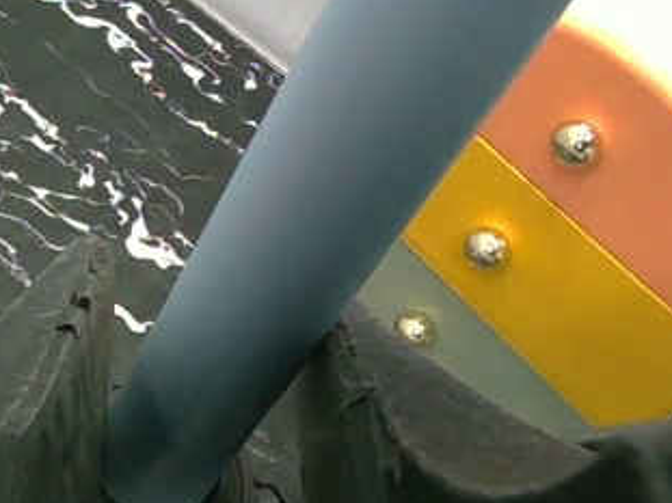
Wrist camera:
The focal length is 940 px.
Is pixel column 353, row 400 less than 30 cm away from where the picture was taken?
Answer: Yes.
Is pixel column 305, row 322 less than 20 cm away from where the picture was taken?
Answer: Yes.
Is pixel column 260, row 91 less than 40 cm away from where the picture was taken?
Answer: No.
Is pixel column 11, row 180 less than 100 cm away from where the picture was taken?
Answer: Yes.
Is pixel column 63, row 18 less than 50 cm away from where the picture was taken?
Answer: No.
Is pixel column 167, row 476 less than 23 cm away from where the picture was taken?
Answer: Yes.
